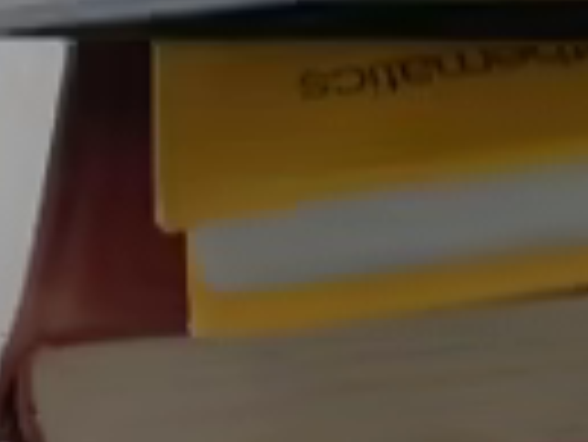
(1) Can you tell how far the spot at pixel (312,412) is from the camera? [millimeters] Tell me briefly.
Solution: From the lens, the spot at pixel (312,412) is about 186 mm away.
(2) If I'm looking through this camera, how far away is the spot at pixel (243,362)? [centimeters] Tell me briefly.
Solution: The spot at pixel (243,362) sits 17.7 cm from the camera.
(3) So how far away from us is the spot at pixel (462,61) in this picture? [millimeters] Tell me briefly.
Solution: Along the camera's viewing axis, the spot at pixel (462,61) is 162 mm out.
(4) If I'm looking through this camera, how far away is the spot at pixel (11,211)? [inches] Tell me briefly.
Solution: The z-distance from the camera to the spot at pixel (11,211) is 10.1 in.
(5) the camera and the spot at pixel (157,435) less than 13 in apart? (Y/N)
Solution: Y
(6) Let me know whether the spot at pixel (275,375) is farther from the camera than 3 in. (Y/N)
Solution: Y
